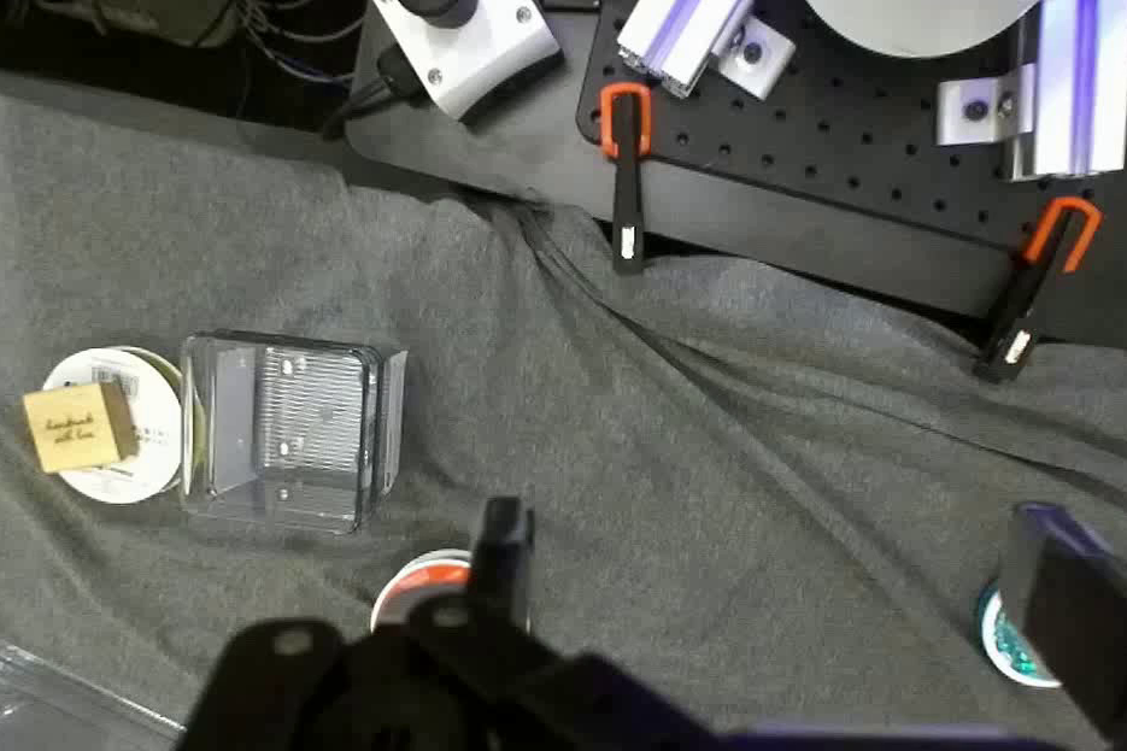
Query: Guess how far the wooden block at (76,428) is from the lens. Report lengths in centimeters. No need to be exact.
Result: 54 centimeters
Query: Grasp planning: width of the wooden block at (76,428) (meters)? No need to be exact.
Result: 0.06 meters
